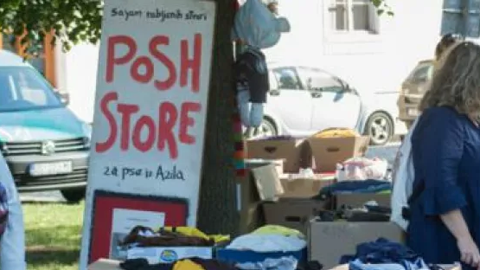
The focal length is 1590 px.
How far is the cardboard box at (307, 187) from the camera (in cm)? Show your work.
Edge pixels: (281, 180), (334, 180)
Real size ≈ 37.3 cm
Size in the image = 334 − 281 = 53 px
Depth = focal length × real size / size in the image = 1590 × 37.3 / 53 = 1119.0 cm
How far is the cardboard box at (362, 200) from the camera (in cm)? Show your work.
Edge pixels: (334, 199), (390, 199)
Real size ≈ 31.8 cm
Size in the image = 390 − 334 = 56 px
Depth = focal length × real size / size in the image = 1590 × 31.8 / 56 = 902.9 cm
